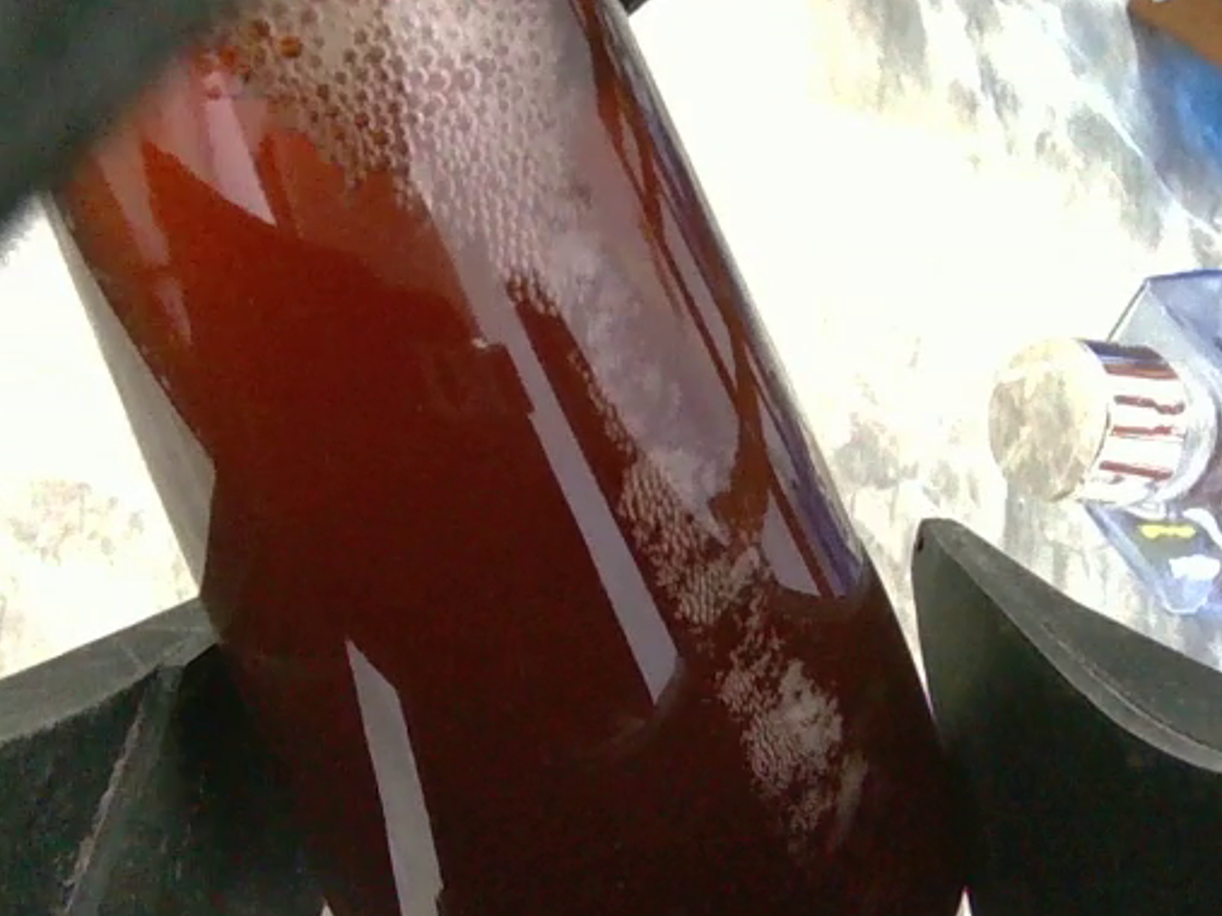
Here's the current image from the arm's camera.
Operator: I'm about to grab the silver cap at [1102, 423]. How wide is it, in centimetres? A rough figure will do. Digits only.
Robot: 3
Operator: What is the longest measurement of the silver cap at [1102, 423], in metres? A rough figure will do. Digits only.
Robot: 0.04
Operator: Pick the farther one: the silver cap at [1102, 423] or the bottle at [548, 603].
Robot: silver cap
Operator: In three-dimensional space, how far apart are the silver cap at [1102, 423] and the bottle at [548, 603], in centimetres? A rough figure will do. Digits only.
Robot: 15
